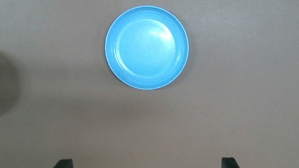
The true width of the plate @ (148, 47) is 0.20 m.
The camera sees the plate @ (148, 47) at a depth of 0.61 m.
